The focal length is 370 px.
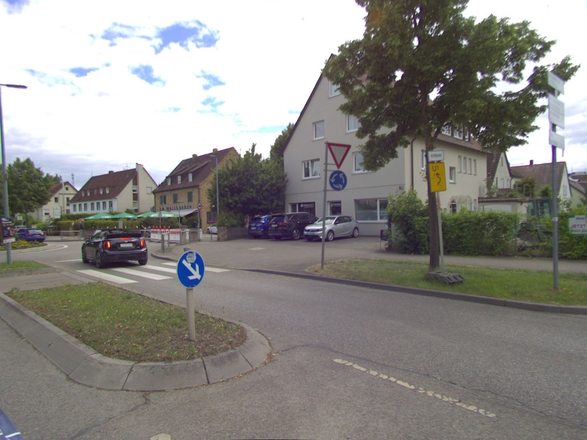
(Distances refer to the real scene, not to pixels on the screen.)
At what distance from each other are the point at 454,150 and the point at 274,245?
16304 mm

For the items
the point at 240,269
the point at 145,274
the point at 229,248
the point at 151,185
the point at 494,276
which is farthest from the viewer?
the point at 151,185

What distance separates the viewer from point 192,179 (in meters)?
52.3

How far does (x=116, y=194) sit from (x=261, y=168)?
46.2 meters

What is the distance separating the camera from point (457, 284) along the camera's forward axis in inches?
303

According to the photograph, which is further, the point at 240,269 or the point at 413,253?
the point at 413,253

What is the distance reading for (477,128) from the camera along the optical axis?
954 cm

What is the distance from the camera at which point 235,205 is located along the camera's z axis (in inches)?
1057

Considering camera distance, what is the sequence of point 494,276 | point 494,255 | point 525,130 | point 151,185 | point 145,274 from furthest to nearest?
point 151,185 > point 494,255 > point 145,274 > point 525,130 > point 494,276

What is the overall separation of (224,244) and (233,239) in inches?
143

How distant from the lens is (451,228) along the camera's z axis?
13837mm

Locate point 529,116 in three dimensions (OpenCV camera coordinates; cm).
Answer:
(537, -230, 867)

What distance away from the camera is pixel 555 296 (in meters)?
6.58

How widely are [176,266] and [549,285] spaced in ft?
34.7

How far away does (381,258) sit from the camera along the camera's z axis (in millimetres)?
12417

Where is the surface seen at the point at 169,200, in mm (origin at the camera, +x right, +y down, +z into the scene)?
(-19257, -2881, 55824)

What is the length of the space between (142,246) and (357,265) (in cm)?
778

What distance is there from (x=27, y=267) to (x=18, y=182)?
43746 millimetres

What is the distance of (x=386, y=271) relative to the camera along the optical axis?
9541mm

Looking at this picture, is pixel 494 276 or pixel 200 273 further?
pixel 200 273

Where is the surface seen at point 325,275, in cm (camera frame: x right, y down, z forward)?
(82, 139, 939)

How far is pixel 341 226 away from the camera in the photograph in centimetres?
2169

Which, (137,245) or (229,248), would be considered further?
(229,248)
